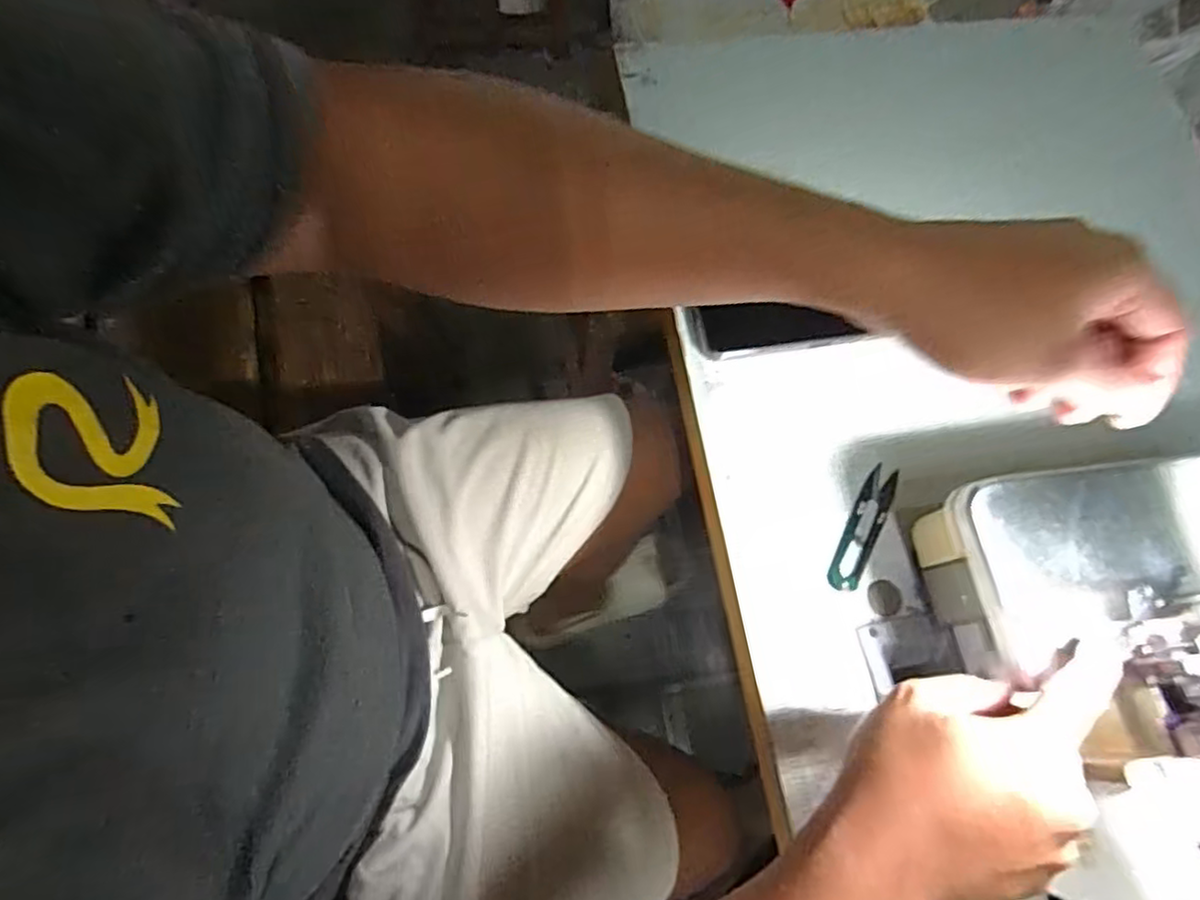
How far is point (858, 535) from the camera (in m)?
0.467
